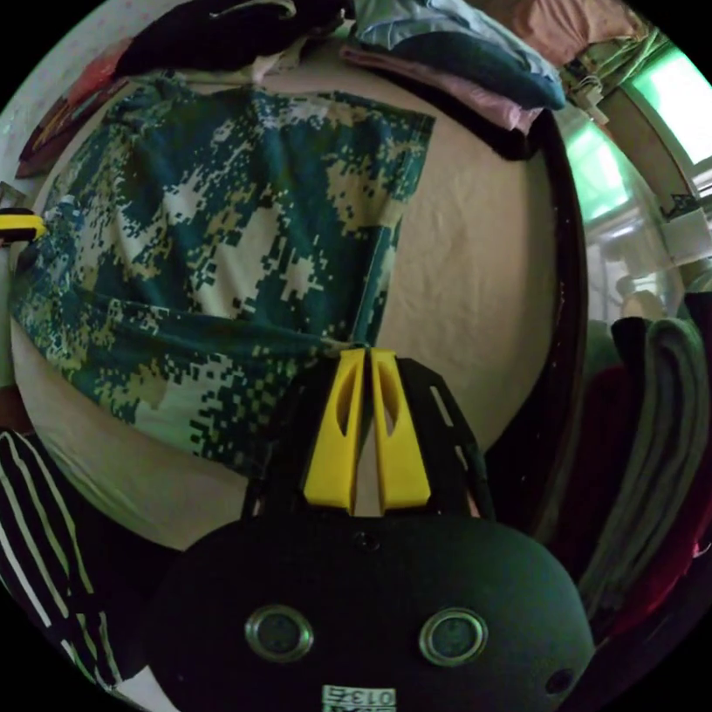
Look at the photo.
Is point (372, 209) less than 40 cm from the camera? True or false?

True.

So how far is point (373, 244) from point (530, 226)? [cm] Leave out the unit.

19.5

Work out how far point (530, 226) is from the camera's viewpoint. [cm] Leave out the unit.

21.4

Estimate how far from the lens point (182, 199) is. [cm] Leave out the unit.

18.4

